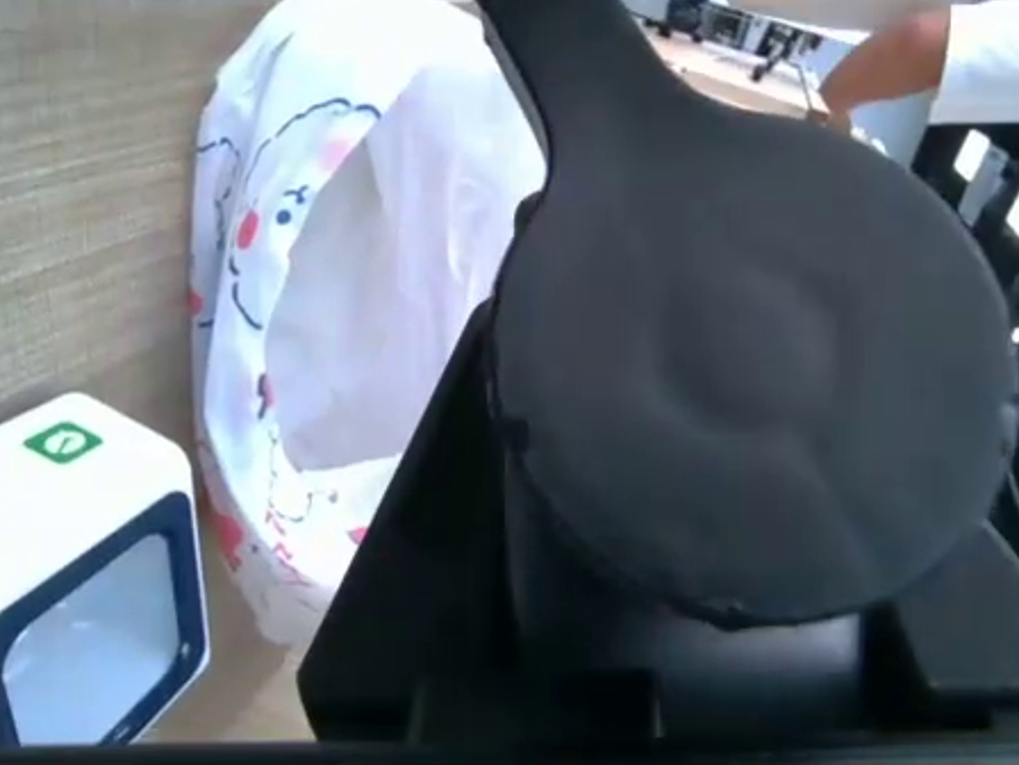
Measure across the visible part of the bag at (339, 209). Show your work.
Actual span ≈ 24.4 cm
Edge pixels: (204, 481), (443, 2)
Span in the image = √((443 − 204)² + (481 − 2)²) = 535 px
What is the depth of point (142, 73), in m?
0.255
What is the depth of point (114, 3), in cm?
23.5
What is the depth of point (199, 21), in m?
0.269
